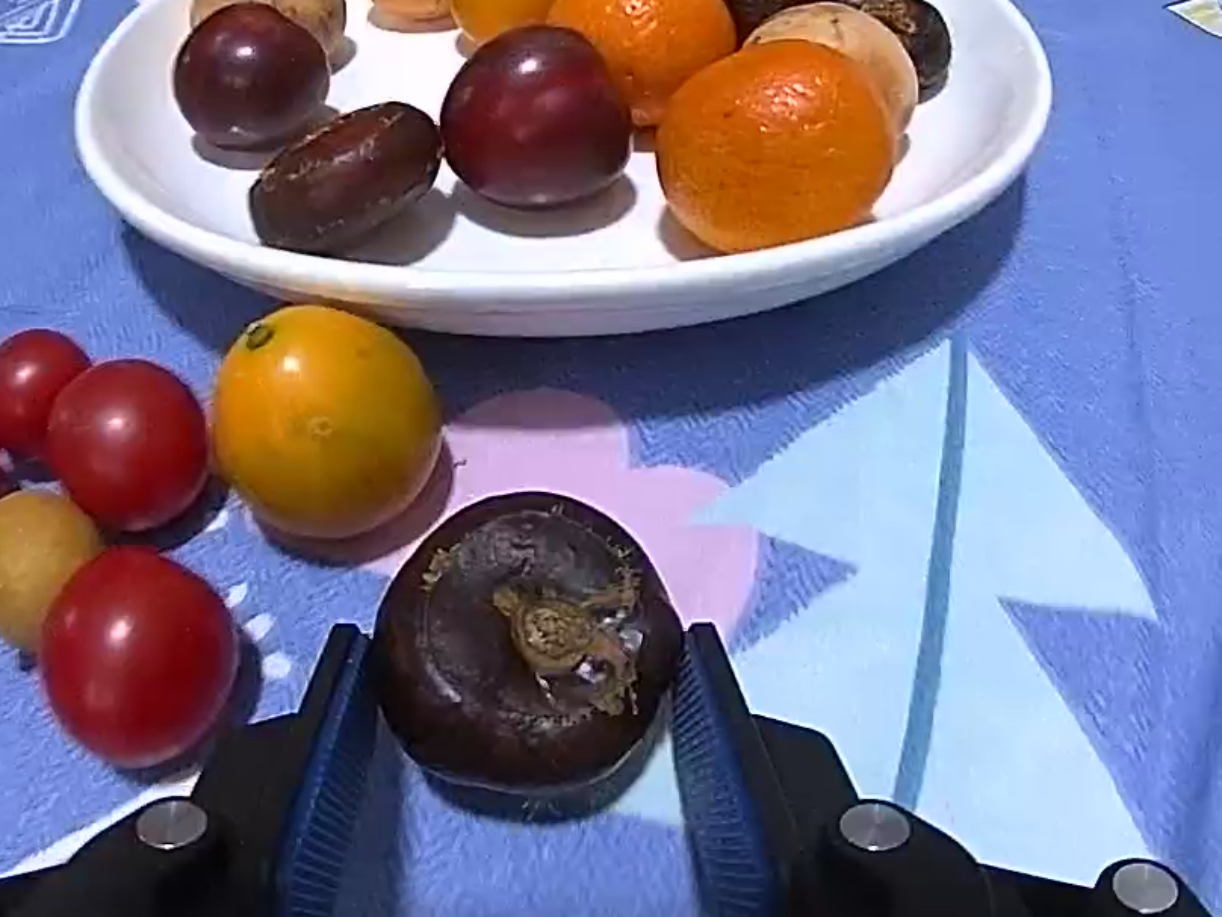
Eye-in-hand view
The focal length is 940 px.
Width of the dark purple-brown fruit at 525,655 please.
Options: 37 millimetres | 61 millimetres
37 millimetres
Which lies at the greater depth: the dark purple-brown fruit at 525,655 or the plate at 643,280?
Options: the plate | the dark purple-brown fruit
the plate
